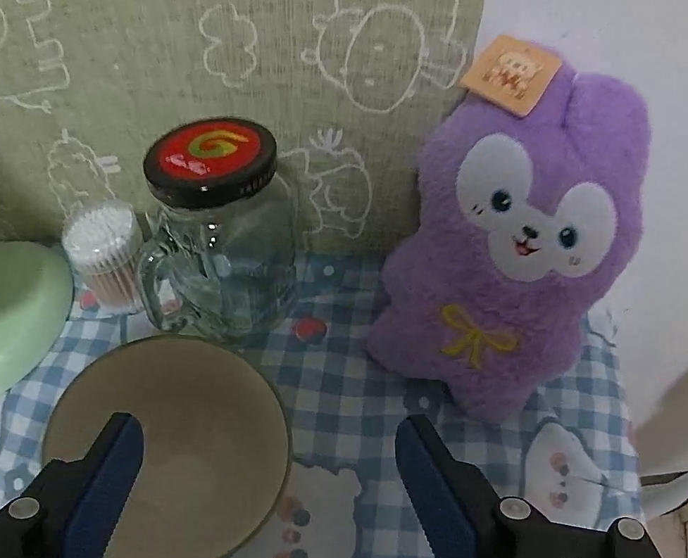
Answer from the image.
Estimate the camera's range to the spot at pixel x=398, y=153. Reply in plain English.
Answer:
The spot at pixel x=398, y=153 has a depth from the camera of 0.286 meters.
Tell me the distance from the camera to the spot at pixel x=77, y=497. Reply in plain English.
Answer:
The depth of the spot at pixel x=77, y=497 is 0.066 meters.
I need the depth offset of the spot at pixel x=616, y=461 relative to the spot at pixel x=567, y=184, please. Reply in plain English.
Answer:
Depth-wise, the spot at pixel x=616, y=461 exceeds the spot at pixel x=567, y=184 by 0.054 meters.
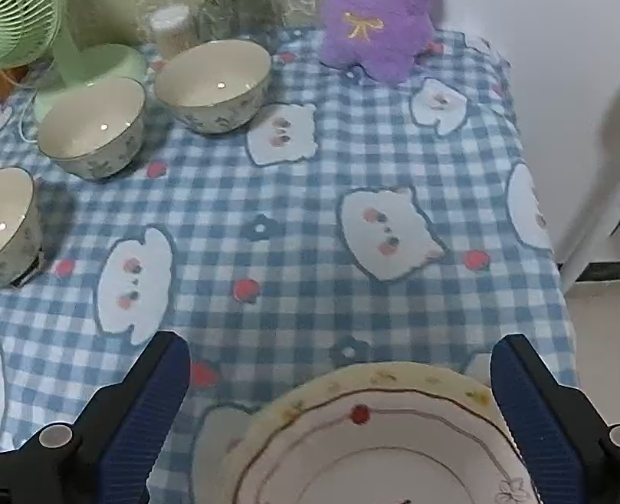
Estimate the camera's range to the spot at pixel x=314, y=140. Reply in plain English.
Answer:
The spot at pixel x=314, y=140 has a depth from the camera of 0.481 meters.
Tell me the distance from the camera to the spot at pixel x=227, y=479. Reply in plain English.
Answer:
The depth of the spot at pixel x=227, y=479 is 0.266 meters.
I need the depth offset of the spot at pixel x=580, y=322 relative to the spot at pixel x=464, y=344, please. Reply in plain English.
Answer:
Depth-wise, the spot at pixel x=580, y=322 exceeds the spot at pixel x=464, y=344 by 0.745 meters.
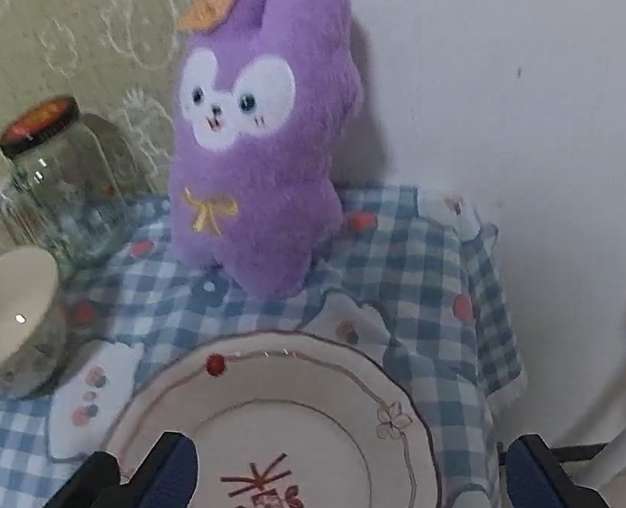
Estimate the camera's range to the spot at pixel x=551, y=360. Reply in plain English.
Answer:
The spot at pixel x=551, y=360 has a depth from the camera of 0.581 meters.
Tell me the distance from the camera to the spot at pixel x=377, y=130. Reply in plain English.
Answer:
The depth of the spot at pixel x=377, y=130 is 0.383 meters.
I need the depth offset of the spot at pixel x=1, y=160 relative to the spot at pixel x=584, y=32, please. Reply in plain English.
Answer:
Depth-wise, the spot at pixel x=1, y=160 exceeds the spot at pixel x=584, y=32 by 0.137 meters.
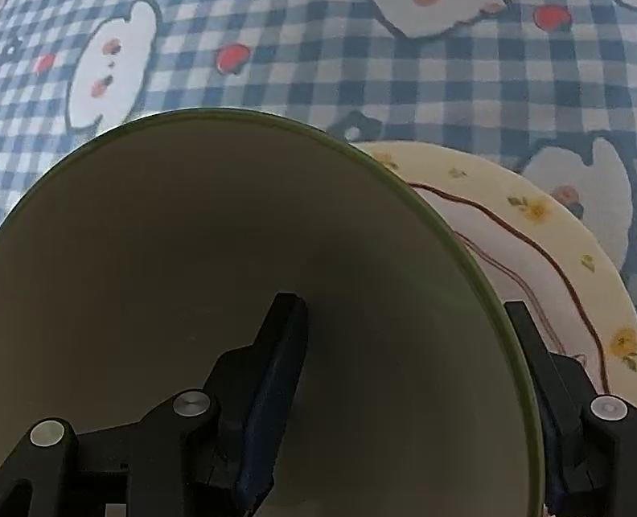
Estimate the camera's range to the spot at pixel x=250, y=354. Reply in plain English.
Answer:
The spot at pixel x=250, y=354 has a depth from the camera of 0.098 meters.
Tell me the distance from the camera to the spot at pixel x=568, y=63. Reply in plain English.
Answer:
The depth of the spot at pixel x=568, y=63 is 0.228 meters.
